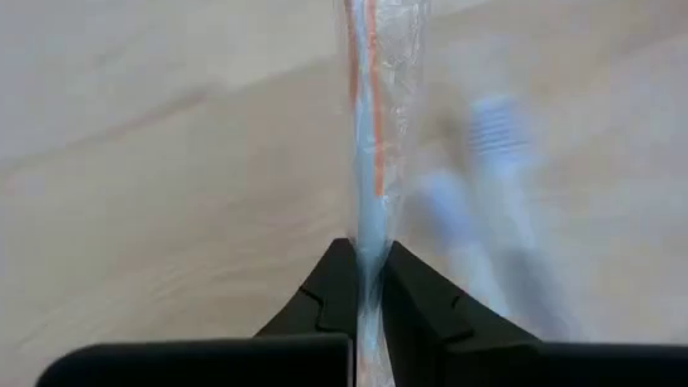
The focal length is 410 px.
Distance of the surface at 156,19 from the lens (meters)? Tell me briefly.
0.142m.
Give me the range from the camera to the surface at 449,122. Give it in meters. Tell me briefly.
It's roughly 0.169m from the lens.
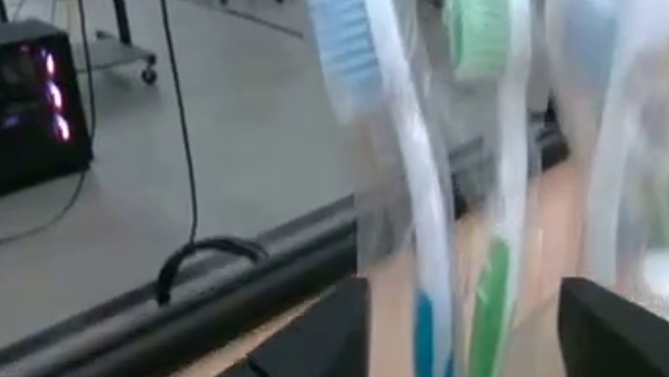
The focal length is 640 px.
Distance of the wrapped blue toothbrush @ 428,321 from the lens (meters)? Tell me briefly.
0.114m.
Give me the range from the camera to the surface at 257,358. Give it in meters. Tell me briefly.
It's roughly 0.076m from the lens.
